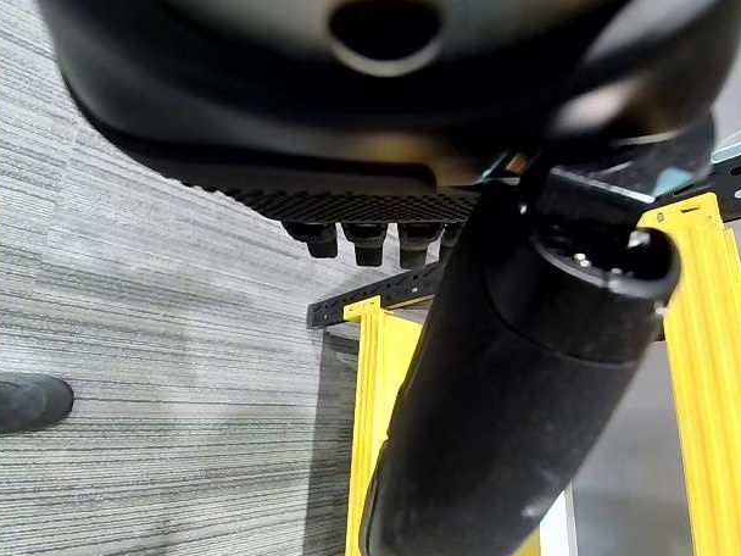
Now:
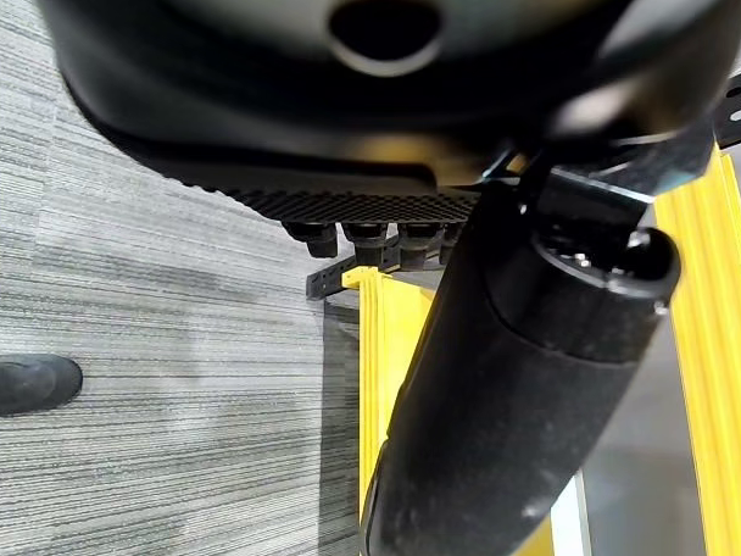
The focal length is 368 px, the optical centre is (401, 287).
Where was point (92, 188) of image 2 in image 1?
[103, 210]
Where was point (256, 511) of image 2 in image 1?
[238, 547]
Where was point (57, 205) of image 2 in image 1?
[67, 225]
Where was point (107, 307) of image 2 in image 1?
[106, 329]
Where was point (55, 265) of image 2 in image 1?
[58, 284]
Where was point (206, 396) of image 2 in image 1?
[197, 424]
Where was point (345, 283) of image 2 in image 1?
[346, 316]
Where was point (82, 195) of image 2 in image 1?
[93, 216]
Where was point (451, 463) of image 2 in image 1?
on the gripper
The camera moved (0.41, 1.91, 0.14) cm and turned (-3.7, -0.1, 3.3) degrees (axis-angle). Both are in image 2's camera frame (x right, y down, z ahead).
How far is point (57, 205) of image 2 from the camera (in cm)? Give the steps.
In image 1: (67, 225)
Lens distortion: small
Corrected for the turn = (67, 225) rotated by (3.7, 0.1, -3.3) degrees = (61, 220)
Shift in y = 220 − 205 = 15 px
Pixels from centre = 220 − 287 = -67 px
Depth = (focal length × move down − pixels from centre × move ahead) / shift = (368 × 1.91 − (-67) × 0.14) / 15 = (702.88 − (-9.38)) / 15 = 712.26 / 15 = 47.5 cm
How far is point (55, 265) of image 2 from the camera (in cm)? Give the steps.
In image 1: (58, 284)
Lens distortion: small
Corrected for the turn = (58, 284) rotated by (3.7, 0.1, -3.3) degrees = (59, 280)
Shift in y = 280 − 265 = 15 px
Pixels from centre = 280 − 287 = -7 px
Depth = (focal length × move down − pixels from centre × move ahead) / shift = (368 × 1.91 − (-7) × 0.14) / 15 = (702.88 − (-0.98)) / 15 = 703.86 / 15 = 46.9 cm
